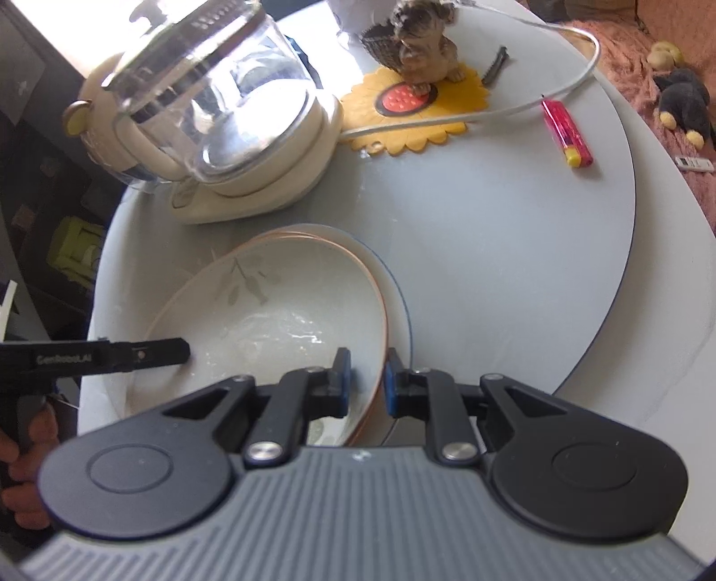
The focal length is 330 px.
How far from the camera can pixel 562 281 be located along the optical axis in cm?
19.7

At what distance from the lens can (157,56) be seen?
160 mm

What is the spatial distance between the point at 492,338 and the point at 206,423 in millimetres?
182

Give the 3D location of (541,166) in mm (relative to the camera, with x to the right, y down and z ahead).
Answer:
(148, -91, 236)

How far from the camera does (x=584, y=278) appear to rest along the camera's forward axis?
7.52 inches

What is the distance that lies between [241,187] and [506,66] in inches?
12.63

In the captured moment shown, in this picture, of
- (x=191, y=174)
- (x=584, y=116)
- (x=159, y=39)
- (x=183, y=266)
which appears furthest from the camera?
(x=183, y=266)

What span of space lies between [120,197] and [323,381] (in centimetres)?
197.2

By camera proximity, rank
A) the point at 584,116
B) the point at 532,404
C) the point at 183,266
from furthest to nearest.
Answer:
the point at 183,266, the point at 584,116, the point at 532,404

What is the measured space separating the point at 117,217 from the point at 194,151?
0.352 metres

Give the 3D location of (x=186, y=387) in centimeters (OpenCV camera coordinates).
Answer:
(-11.1, 7.0, 18.0)

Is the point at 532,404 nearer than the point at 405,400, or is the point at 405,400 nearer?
the point at 532,404

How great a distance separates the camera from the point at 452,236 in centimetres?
24.1

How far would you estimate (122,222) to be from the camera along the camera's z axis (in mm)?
485

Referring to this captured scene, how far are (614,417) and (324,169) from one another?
0.311 metres

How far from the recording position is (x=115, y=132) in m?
0.253

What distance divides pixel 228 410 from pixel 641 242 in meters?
0.291

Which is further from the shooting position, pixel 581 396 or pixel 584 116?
pixel 584 116

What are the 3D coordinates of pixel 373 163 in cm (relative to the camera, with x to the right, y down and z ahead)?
(1.0, -10.7, 30.1)

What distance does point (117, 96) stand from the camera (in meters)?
0.183

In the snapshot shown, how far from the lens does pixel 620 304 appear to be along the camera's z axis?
189mm

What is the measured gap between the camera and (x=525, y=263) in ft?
0.695
